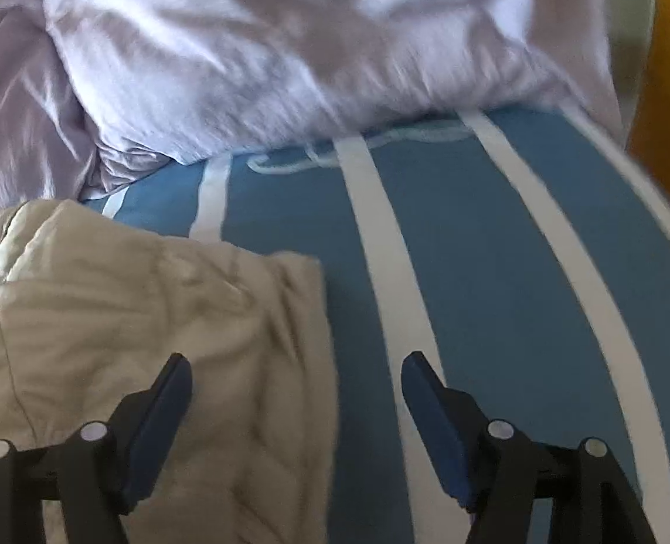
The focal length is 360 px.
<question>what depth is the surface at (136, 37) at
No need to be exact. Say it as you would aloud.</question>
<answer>Twenty-three centimetres</answer>
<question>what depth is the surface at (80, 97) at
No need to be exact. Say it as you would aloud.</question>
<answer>Twenty-seven centimetres</answer>
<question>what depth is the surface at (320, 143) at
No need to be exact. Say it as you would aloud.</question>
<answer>Thirty-two centimetres</answer>
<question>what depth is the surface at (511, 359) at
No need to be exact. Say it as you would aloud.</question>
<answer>Eighteen centimetres</answer>
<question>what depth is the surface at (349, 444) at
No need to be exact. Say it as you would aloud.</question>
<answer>Seventeen centimetres</answer>
